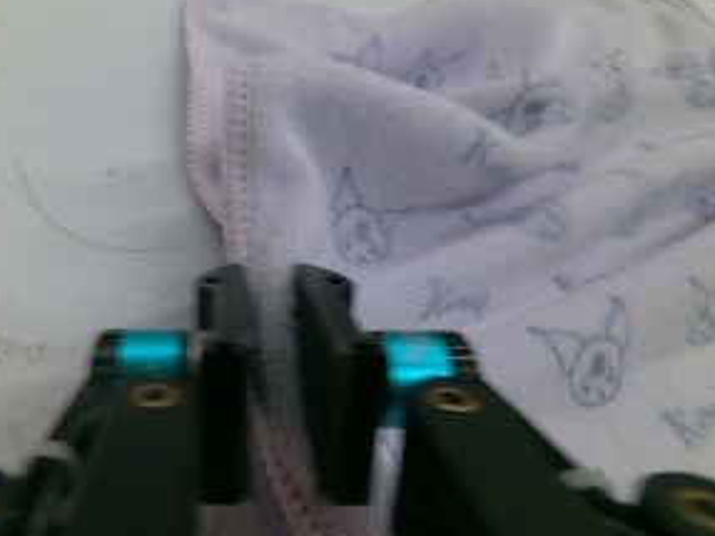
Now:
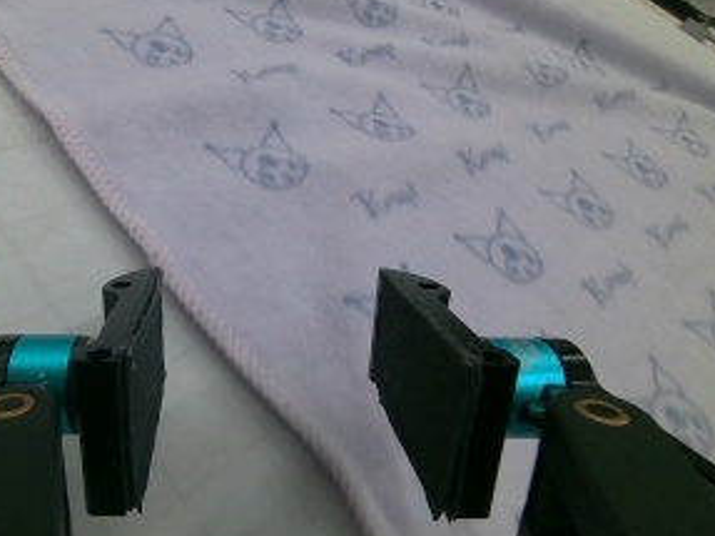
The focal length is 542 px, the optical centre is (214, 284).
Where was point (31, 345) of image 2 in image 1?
on the gripper
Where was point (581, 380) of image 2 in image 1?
on the gripper
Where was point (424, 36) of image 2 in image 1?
out of view
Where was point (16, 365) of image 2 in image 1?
on the gripper
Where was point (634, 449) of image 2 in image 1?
on the gripper
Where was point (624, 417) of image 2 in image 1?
on the gripper
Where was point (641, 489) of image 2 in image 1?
on the gripper
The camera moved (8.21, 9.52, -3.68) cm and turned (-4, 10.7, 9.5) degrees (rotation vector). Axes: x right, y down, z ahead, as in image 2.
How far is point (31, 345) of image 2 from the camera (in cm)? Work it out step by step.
In image 1: it moves with the camera, so can't triangulate
Depth ≈ 7.7 cm
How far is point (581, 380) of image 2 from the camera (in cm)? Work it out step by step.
In image 1: it moves with the camera, so can't triangulate
Depth ≈ 7.4 cm
